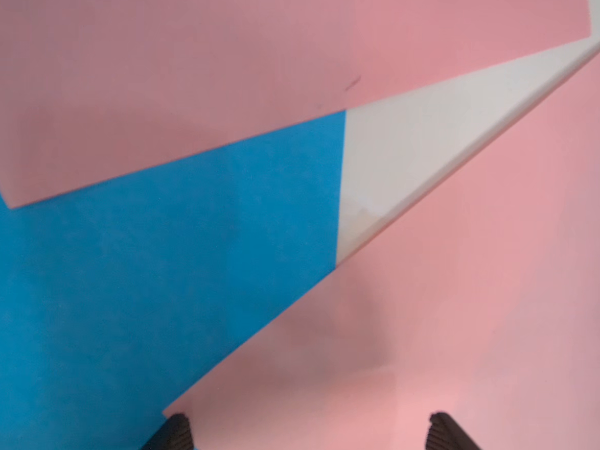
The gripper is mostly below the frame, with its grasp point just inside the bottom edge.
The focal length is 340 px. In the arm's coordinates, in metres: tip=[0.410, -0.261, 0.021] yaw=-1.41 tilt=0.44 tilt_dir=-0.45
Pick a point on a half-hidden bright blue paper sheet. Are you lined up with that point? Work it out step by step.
Half-hidden bright blue paper sheet: pixel (25, 329)
Where the gripper would land: (303, 406)
Offset right in the image ≈ -0.071 m
Offset up in the image ≈ 0.031 m
Image right, in the arm's axes = (cos(yaw), sin(yaw)) = (cos(-1.41), sin(-1.41)) = (0.160, -0.987)
Image up, in the arm's axes = (-sin(yaw), cos(yaw)) = (0.987, 0.160)
Move = offset right · image right + offset up · image up = -0.071 · (0.160, -0.987) + 0.031 · (0.987, 0.160) = (0.019, 0.075) m
Goal = tip + move = (0.410, -0.261) + (0.019, 0.075) = (0.429, -0.186) m
Length of the move = √(0.019² + 0.075²) = 0.077 m
Lined up (within 0.02 m)? 0.077 ≥ 0.02, so no
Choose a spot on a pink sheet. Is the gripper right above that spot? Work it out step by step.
Pink sheet: pixel (124, 56)
Where the gripper would land: (303, 406)
Offset right in the image ≈ -0.045 m
Offset up in the image ≈ 0.092 m
Image right, in the arm's axes = (cos(yaw), sin(yaw)) = (cos(-1.41), sin(-1.41)) = (0.160, -0.987)
Image up, in the arm's axes = (-sin(yaw), cos(yaw)) = (0.987, 0.160)
Move = offset right · image right + offset up · image up = -0.045 · (0.160, -0.987) + 0.092 · (0.987, 0.160) = (0.084, 0.059) m
Goal = tip + move = (0.410, -0.261) + (0.084, 0.059) = (0.494, -0.202) m
Length of the move = √(0.084² + 0.059²) = 0.103 m
Lined up (within 0.02 m)? 0.103 ≥ 0.02, so no
